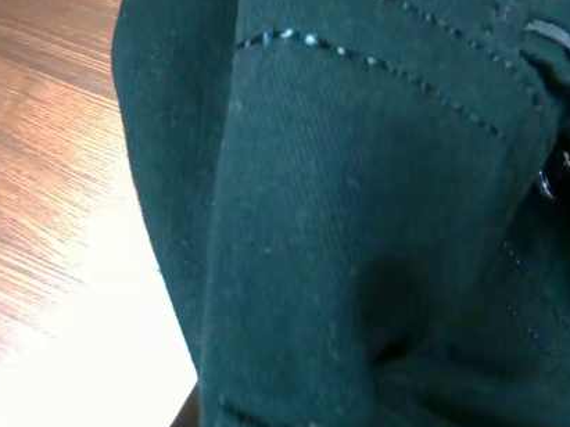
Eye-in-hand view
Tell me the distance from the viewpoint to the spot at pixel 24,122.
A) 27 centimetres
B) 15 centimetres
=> A) 27 centimetres
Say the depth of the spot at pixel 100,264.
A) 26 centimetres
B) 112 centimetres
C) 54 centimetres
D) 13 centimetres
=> A) 26 centimetres
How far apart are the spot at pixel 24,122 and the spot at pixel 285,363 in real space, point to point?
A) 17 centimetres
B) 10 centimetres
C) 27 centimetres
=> C) 27 centimetres
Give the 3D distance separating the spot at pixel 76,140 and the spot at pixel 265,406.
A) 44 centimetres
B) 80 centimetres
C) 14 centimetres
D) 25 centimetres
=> D) 25 centimetres
